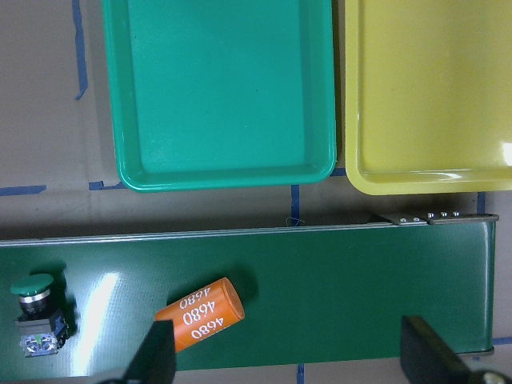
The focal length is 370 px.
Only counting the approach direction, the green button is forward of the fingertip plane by 21.6 cm.
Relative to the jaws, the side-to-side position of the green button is 24.2 cm left.
